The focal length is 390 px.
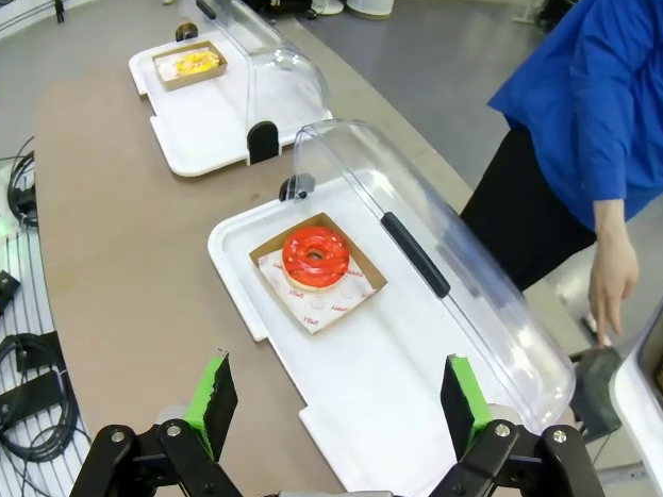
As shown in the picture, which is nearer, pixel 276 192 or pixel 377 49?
pixel 276 192

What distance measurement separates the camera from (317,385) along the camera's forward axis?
444mm

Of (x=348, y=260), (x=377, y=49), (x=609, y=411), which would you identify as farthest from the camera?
(x=377, y=49)

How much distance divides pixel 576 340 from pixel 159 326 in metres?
1.81

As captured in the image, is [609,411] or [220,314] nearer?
[220,314]

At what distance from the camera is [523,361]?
0.31 meters

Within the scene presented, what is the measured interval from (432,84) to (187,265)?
7.980 ft

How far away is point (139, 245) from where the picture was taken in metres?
0.52

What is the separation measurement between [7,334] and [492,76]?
128.20 inches

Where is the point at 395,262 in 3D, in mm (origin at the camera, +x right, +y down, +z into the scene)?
(92, 20, 554)

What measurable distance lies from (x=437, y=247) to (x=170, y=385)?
35.1 centimetres

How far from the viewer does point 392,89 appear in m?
2.34

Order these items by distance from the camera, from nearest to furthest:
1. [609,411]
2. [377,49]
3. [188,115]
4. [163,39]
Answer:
1. [188,115]
2. [609,411]
3. [163,39]
4. [377,49]

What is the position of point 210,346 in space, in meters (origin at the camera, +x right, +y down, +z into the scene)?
(-0.154, 0.123, 0.461)

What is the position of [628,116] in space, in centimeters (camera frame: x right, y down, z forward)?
(43.8, -19.9, 42.6)

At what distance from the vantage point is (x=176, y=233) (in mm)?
542

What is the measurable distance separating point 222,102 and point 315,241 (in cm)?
38.4

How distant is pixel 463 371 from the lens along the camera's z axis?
0.395 feet

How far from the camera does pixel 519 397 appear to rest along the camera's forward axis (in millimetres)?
290

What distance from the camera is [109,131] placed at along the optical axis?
63.9 cm

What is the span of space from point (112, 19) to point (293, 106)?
3.07 metres

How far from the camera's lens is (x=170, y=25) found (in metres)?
2.42

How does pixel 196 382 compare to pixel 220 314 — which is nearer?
pixel 196 382
